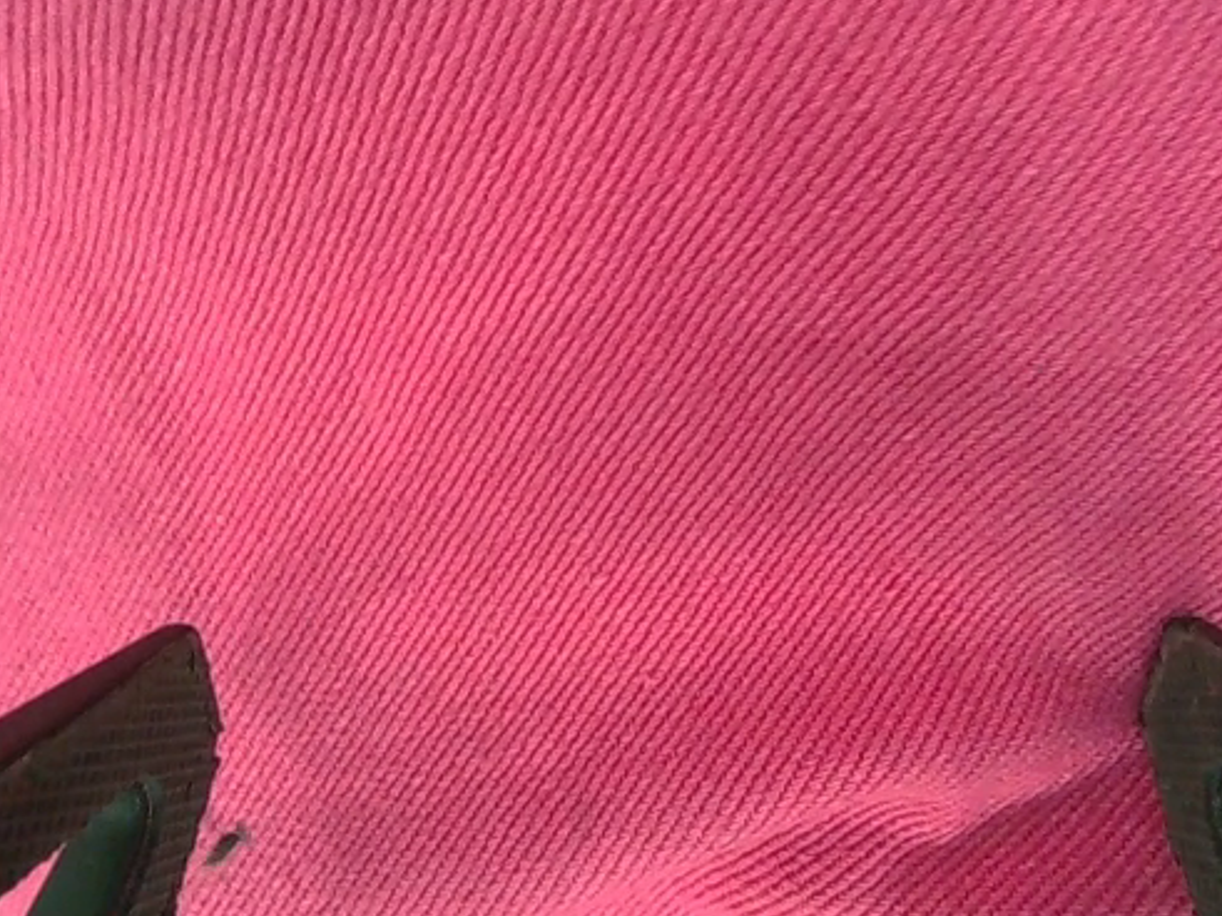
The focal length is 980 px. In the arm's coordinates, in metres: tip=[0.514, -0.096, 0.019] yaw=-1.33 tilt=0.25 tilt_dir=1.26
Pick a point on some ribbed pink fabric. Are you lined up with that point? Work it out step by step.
Ribbed pink fabric: at (678, 257)
Going straight down, the gripper lands at: (695, 624)
Error right in the picture ≈ -0.003 m
Error up in the picture ≈ 0.040 m
Picture right, in the arm's axes = (cos(yaw), sin(yaw)) = (cos(-1.33), sin(-1.33)) = (0.238, -0.971)
Picture up, in the arm's axes = (-sin(yaw), cos(yaw)) = (0.971, 0.238)
Move = error right × picture right + error up × picture up = -0.003 × (0.238, -0.971) + 0.040 × (0.971, 0.238) = (0.038, 0.012) m
New position = tip + move = (0.514, -0.096) + (0.038, 0.012) = (0.552, -0.084) m
Distance to move = √(0.038² + 0.012²) = 0.040 m
Lined up (within 0.02 m)? 0.040 ≥ 0.02, so no
